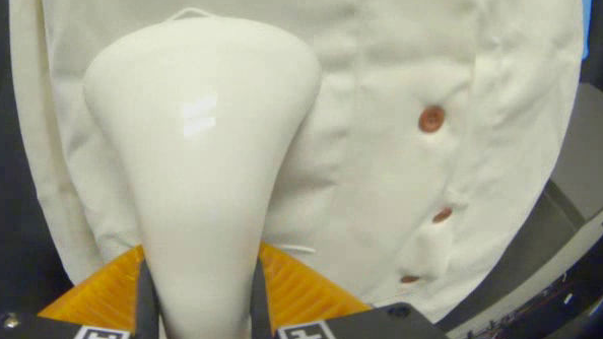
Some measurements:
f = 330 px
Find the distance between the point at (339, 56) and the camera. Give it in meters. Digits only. 0.154
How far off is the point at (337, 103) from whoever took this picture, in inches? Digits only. 6.4
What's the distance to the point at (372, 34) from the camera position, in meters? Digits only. 0.150
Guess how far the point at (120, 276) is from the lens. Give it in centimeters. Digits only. 10.6
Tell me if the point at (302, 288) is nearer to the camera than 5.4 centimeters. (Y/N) N
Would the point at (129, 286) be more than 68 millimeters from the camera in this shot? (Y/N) Y
